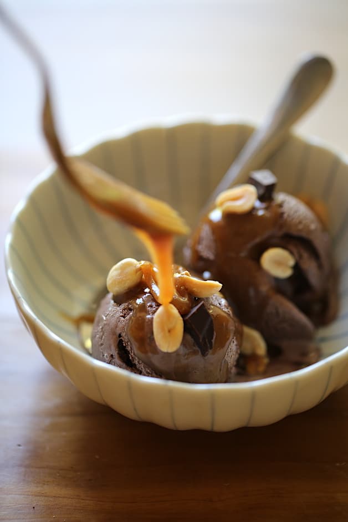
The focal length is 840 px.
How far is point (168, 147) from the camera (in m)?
0.365
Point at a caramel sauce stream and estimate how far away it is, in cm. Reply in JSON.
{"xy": [161, 262], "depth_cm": 24.8}
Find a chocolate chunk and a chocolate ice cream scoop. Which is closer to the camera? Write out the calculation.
Chocolate chunk: at (200, 327), depth ~ 25.8 cm
Chocolate ice cream scoop: at (269, 259), depth ~ 30.4 cm
Comparison: 25.8 < 30.4
Answer: chocolate chunk
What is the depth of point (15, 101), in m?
0.464
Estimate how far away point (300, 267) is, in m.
0.313
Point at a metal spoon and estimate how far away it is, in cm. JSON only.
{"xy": [279, 120], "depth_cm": 34.9}
